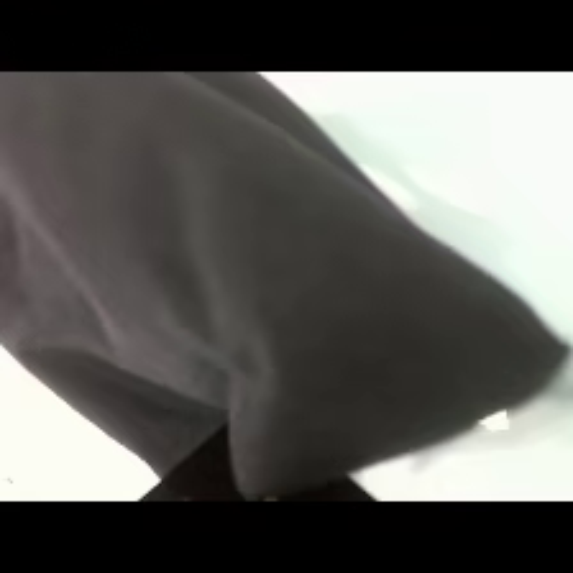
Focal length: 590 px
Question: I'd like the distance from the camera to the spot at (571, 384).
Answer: Around 5.0 inches.

